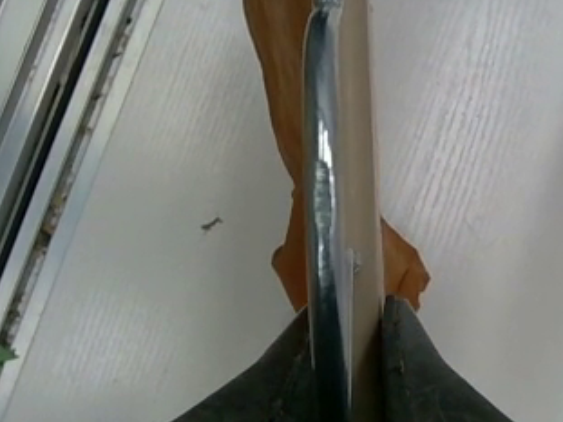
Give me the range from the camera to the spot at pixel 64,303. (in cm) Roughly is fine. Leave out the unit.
42

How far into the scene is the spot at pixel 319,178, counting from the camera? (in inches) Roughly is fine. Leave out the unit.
5

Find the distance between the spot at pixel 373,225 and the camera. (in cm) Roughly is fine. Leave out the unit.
14

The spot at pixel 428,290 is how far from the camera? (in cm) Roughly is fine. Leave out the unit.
40

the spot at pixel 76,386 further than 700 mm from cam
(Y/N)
N

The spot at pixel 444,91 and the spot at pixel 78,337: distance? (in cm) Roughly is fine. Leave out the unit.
25

